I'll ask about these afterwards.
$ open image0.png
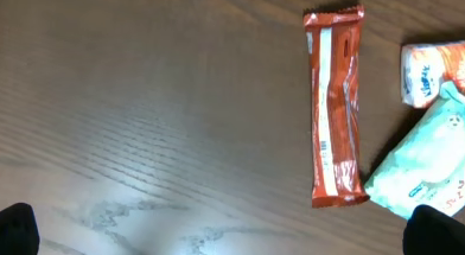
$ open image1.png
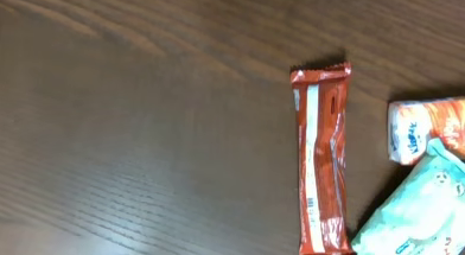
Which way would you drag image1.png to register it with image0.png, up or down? up
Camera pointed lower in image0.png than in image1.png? yes
